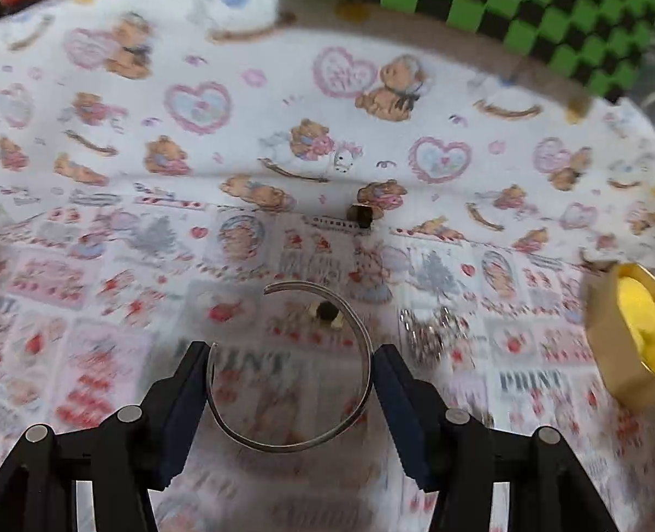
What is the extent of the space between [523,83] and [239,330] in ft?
0.622

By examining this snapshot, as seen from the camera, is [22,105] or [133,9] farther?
[22,105]

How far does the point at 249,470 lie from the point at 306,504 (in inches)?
1.12

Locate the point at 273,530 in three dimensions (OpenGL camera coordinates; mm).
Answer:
(-18, -107, -104)

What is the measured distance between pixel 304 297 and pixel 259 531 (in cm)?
11.7

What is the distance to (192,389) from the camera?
0.087 meters

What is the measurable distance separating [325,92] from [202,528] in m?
0.200

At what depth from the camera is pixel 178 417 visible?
73 mm

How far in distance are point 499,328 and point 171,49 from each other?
0.237m

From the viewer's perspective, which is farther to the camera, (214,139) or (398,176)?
(398,176)

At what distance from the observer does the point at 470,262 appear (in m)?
0.215

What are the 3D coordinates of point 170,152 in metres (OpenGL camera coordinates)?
(-0.089, 0.065, -0.169)

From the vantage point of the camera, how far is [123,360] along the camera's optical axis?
0.134 m

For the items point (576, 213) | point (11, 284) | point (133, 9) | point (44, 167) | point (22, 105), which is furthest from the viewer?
point (576, 213)

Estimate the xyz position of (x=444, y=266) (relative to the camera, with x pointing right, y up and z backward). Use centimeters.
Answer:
(7.6, -0.1, -20.9)

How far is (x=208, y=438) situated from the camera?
122 millimetres

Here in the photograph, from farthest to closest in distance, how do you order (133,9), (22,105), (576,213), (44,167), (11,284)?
(576,213), (44,167), (11,284), (22,105), (133,9)

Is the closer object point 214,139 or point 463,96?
point 463,96

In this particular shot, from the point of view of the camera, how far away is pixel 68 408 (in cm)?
11.5

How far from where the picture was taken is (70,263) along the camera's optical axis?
6.36 inches

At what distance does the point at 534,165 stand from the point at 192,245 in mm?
211

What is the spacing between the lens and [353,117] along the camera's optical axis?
0.507ft

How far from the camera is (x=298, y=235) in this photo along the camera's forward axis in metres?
0.200
